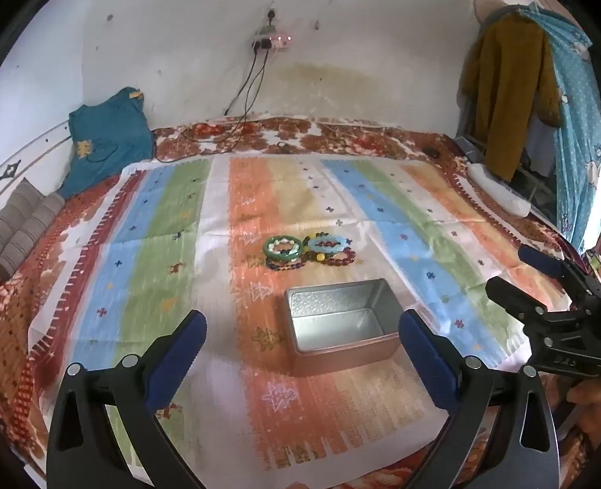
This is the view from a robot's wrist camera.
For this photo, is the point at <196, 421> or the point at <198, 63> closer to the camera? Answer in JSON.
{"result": "point at <196, 421>"}
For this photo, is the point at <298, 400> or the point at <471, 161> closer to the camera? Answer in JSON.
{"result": "point at <298, 400>"}
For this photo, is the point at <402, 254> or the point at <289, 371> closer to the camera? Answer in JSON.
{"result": "point at <289, 371>"}
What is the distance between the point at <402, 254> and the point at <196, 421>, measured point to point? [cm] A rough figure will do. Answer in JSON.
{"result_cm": 45}
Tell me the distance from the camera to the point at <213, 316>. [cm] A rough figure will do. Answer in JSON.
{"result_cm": 30}
